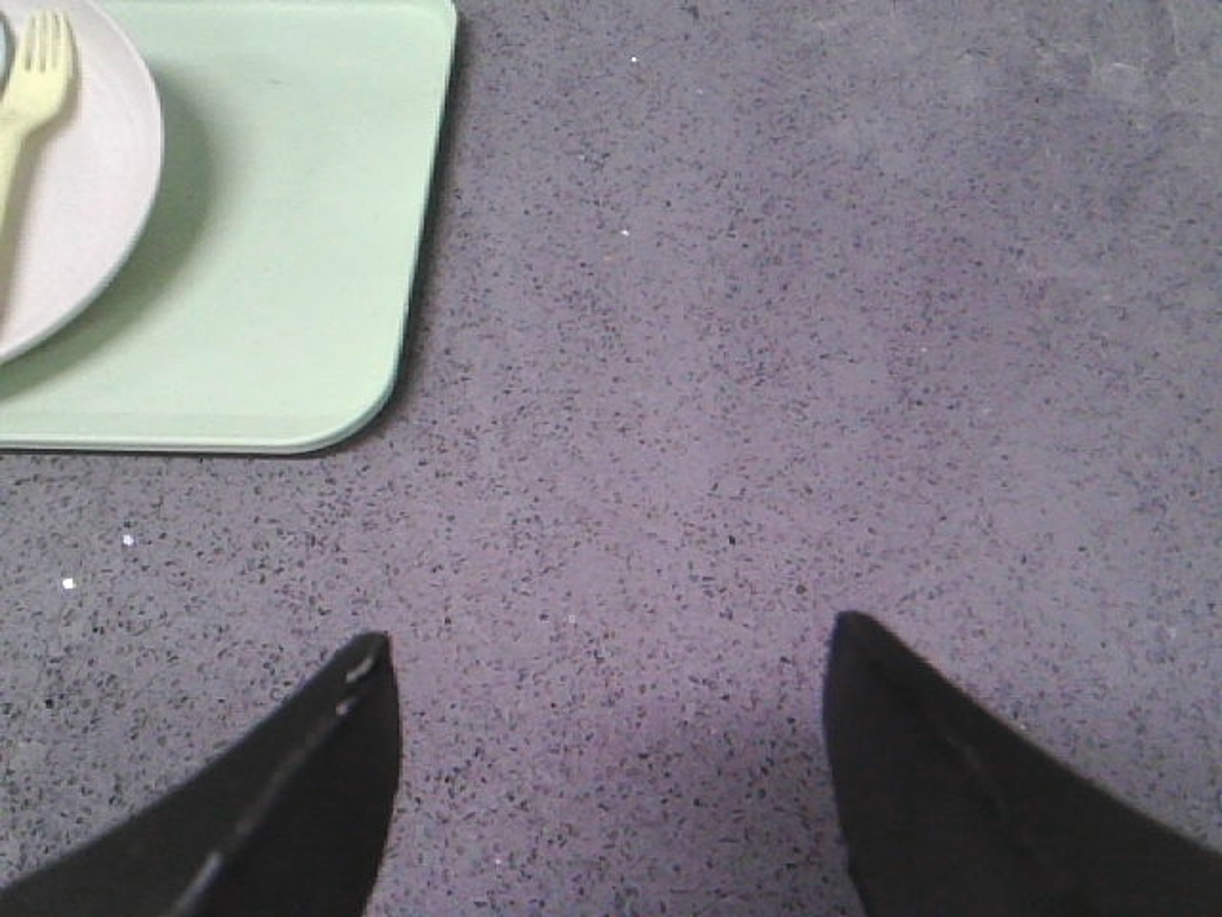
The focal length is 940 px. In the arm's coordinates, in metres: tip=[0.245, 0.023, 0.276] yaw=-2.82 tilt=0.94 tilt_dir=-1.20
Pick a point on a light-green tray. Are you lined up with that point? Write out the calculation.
Light-green tray: at (249, 325)
Going straight down, the gripper lands at: (668, 896)
Gap right in the picture ~ -0.151 m
Gap up in the picture ~ 0.197 m
Picture right, in the arm's axes = (cos(yaw), sin(yaw)) = (cos(-2.82), sin(-2.82)) = (-0.949, -0.316)
Picture up, in the arm's axes = (-sin(yaw), cos(yaw)) = (0.316, -0.949)
Move = gap right * picture right + gap up * picture up = -0.151 * (-0.949, -0.316) + 0.197 * (0.316, -0.949) = (0.206, -0.139) m
New position = tip + move = (0.245, 0.023) + (0.206, -0.139) = (0.451, -0.116) m
Distance to move = sqrt(0.206**2 + (-0.139)**2) = 0.249 m
Lined up (within 0.02 m)? 0.249 >= 0.02, so no
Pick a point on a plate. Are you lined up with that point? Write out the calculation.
Plate: at (83, 199)
Going straight down, the gripper lands at: (668, 896)
Gap right in the picture ~ -0.229 m
Gap up in the picture ~ 0.261 m
Picture right, in the arm's axes = (cos(yaw), sin(yaw)) = (cos(-2.82), sin(-2.82)) = (-0.949, -0.316)
Picture up, in the arm's axes = (-sin(yaw), cos(yaw)) = (0.316, -0.949)
Move = gap right * picture right + gap up * picture up = -0.229 * (-0.949, -0.316) + 0.261 * (0.316, -0.949) = (0.300, -0.175) m
New position = tip + move = (0.245, 0.023) + (0.300, -0.175) = (0.545, -0.152) m
Distance to move = sqrt(0.300**2 + (-0.175)**2) = 0.347 m
Lined up (within 0.02 m)? 0.347 >= 0.02, so no
